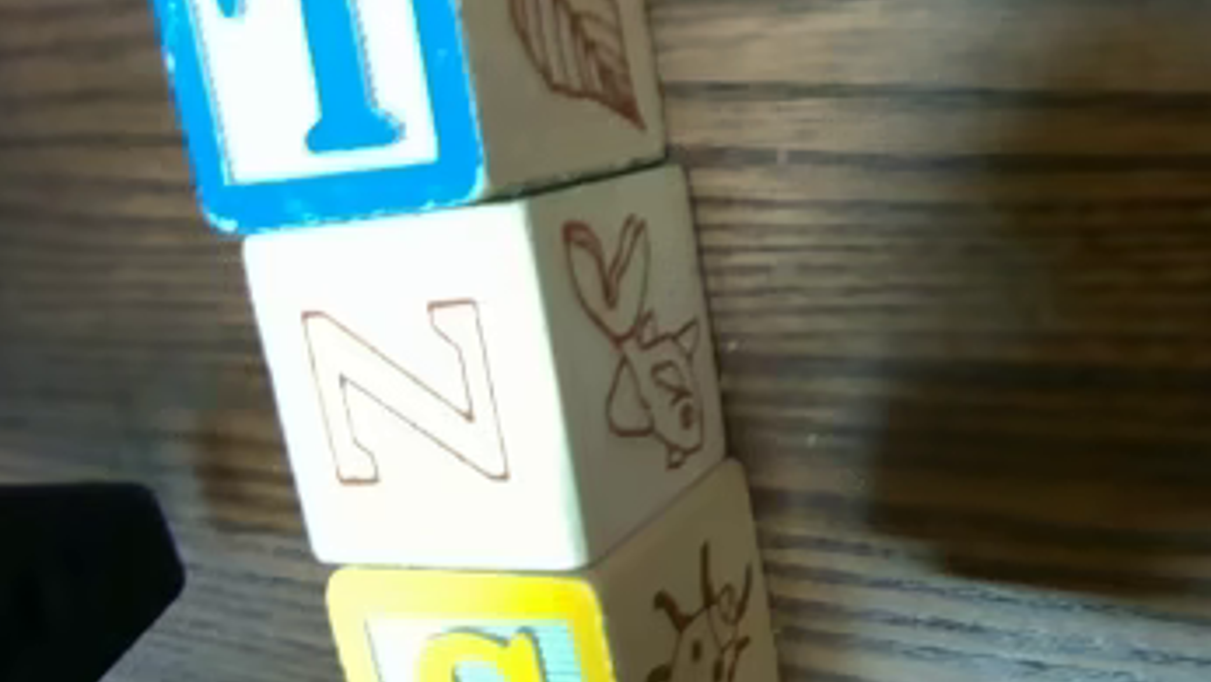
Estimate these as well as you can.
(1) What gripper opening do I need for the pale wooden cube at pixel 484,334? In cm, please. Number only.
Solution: 4.0
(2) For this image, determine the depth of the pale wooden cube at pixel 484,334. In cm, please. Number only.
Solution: 9.0
